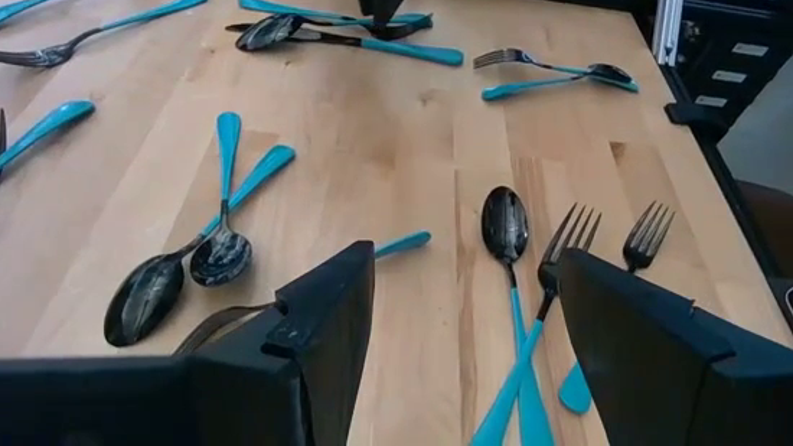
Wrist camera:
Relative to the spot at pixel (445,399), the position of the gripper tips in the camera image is higher.
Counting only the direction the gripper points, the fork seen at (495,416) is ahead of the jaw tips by 10 cm.
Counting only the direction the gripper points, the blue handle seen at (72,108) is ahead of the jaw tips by 25 cm.
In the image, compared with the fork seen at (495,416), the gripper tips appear higher.
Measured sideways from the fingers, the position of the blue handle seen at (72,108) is 28 cm left.
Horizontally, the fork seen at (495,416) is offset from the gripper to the right.
